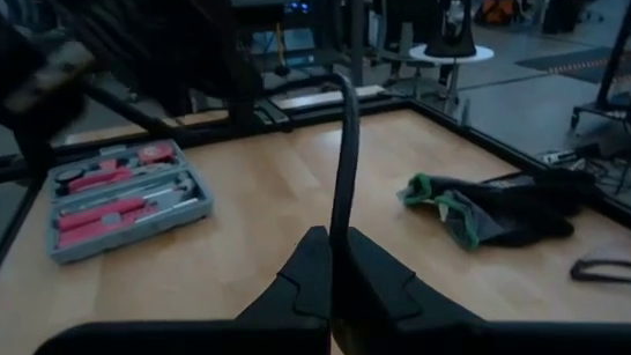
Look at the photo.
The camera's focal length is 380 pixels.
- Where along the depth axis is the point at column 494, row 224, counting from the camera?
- Close to 17.1 in.
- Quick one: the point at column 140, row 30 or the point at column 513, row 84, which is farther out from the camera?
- My answer is the point at column 513, row 84.
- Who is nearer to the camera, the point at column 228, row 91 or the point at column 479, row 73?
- The point at column 228, row 91 sits closer.
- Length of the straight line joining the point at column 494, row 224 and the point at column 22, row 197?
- Close to 26.6 in.
